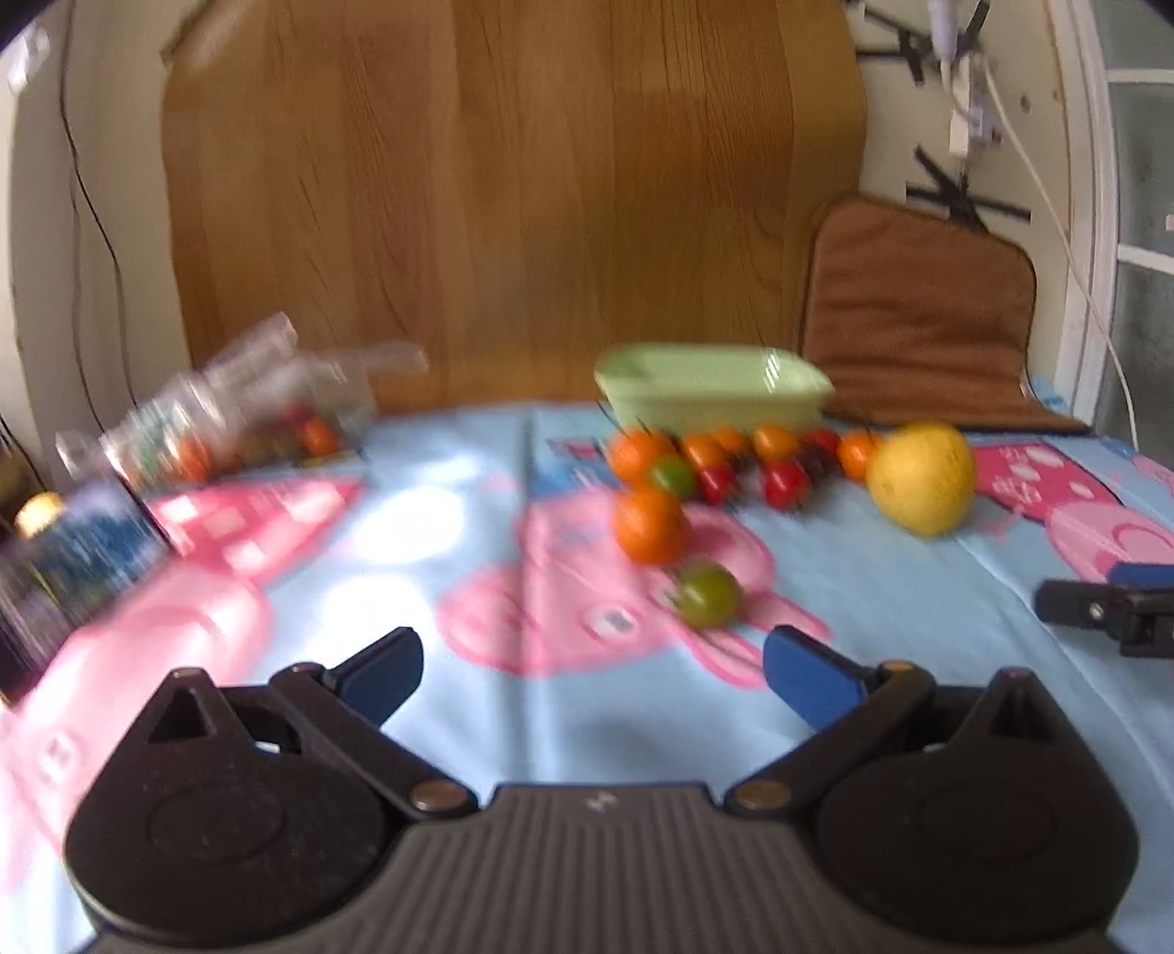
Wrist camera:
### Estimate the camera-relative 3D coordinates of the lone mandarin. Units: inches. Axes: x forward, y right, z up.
9.8, 0.8, -0.4

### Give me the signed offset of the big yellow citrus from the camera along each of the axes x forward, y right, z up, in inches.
10.0, 6.7, 0.5

